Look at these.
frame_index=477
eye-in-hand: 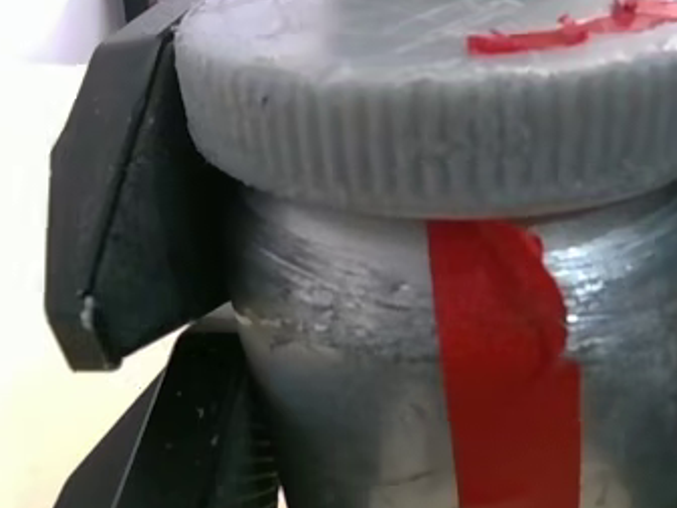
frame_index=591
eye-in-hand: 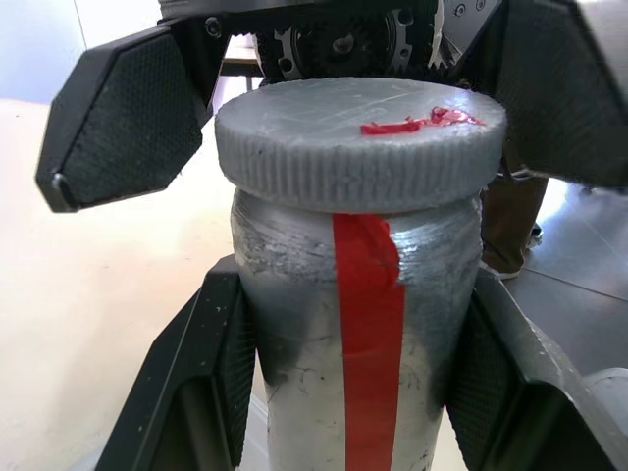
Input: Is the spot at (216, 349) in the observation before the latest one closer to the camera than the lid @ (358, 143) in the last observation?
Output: No
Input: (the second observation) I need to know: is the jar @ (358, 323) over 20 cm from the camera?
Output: No
